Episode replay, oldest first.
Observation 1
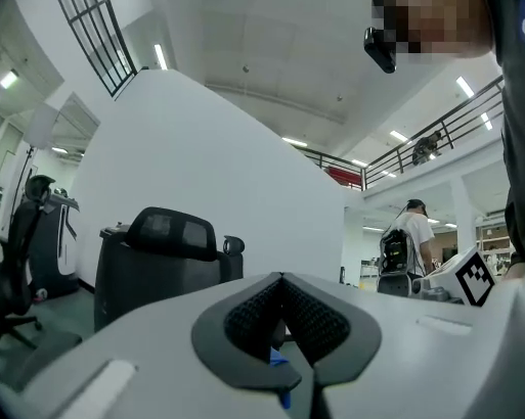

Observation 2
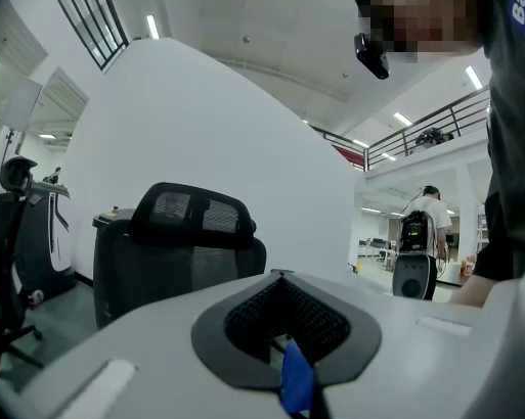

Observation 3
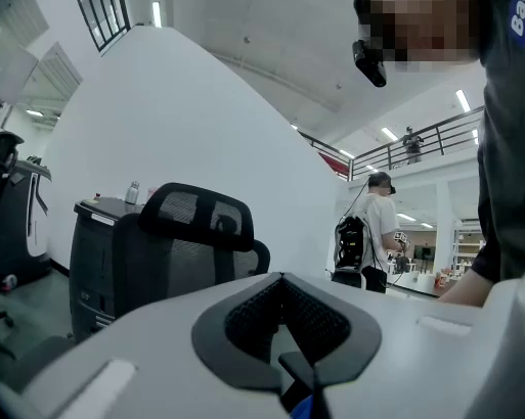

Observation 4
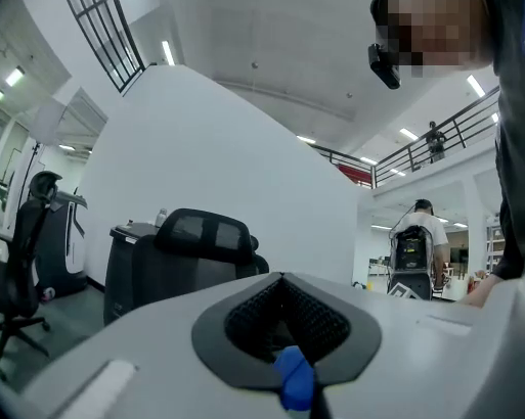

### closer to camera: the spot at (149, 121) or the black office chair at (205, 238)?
The black office chair at (205, 238).

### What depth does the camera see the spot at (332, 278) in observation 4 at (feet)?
Approx. 5.5 ft.

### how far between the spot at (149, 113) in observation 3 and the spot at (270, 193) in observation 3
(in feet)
Approx. 5.3 ft.

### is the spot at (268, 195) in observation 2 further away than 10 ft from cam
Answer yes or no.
No.

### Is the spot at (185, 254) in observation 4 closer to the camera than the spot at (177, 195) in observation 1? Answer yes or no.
Yes.

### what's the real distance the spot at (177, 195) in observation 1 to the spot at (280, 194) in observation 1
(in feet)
Approx. 3.9 ft.

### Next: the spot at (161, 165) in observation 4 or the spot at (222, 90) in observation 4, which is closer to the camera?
The spot at (161, 165) in observation 4.

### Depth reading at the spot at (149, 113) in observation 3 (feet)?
Approx. 4.3 ft.

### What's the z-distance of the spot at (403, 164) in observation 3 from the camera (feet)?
Approx. 8.9 ft.

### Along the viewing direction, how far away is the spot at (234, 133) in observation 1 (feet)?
Approx. 6.3 ft.

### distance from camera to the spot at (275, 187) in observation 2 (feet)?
Approx. 5.3 ft.

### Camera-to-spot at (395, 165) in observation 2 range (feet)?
Approx. 9.3 ft.

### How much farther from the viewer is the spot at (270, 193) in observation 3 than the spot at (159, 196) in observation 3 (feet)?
Approx. 4.2 ft.

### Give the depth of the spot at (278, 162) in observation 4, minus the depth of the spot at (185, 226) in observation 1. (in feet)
4.0 ft.

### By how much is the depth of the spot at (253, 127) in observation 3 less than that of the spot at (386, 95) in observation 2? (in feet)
5.0 ft.

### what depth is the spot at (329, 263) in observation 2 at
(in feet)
Approx. 5.7 ft.

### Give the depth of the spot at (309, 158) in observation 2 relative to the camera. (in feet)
Approx. 5.7 ft.

